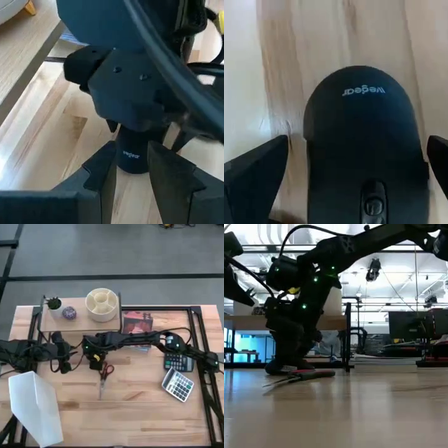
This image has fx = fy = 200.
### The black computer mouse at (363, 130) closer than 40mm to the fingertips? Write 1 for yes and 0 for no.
1

